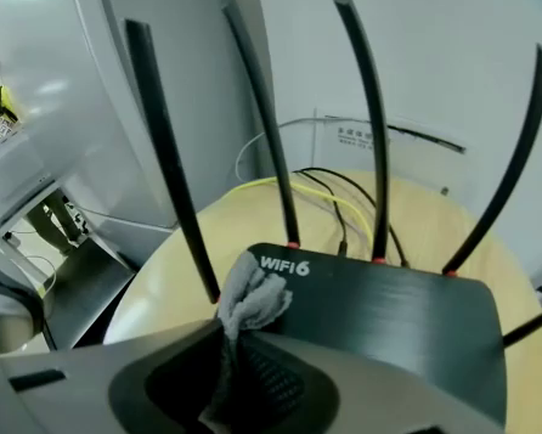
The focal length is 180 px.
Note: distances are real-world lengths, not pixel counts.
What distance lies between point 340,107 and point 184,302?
0.431m

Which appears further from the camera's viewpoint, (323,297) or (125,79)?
(125,79)

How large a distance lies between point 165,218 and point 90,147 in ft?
0.605

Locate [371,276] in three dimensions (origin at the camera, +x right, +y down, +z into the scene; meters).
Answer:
(0.083, 0.047, 0.141)

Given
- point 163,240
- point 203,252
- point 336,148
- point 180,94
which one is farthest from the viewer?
point 336,148

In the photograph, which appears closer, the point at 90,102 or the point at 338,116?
the point at 90,102

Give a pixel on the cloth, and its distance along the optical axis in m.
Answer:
(253, 293), 0.106 m

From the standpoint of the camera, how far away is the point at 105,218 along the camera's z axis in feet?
1.176

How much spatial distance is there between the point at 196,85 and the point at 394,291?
0.451 m

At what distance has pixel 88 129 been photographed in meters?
0.179

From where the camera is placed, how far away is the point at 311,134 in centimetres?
41.0

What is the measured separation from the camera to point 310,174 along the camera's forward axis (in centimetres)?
34.8

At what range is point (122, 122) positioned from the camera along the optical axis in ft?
0.563

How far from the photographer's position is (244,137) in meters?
0.609

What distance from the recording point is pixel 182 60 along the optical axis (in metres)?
0.259

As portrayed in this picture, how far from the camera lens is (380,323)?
0.372 feet

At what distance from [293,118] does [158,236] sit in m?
0.396

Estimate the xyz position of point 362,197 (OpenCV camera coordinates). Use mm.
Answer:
(147, -31, 289)
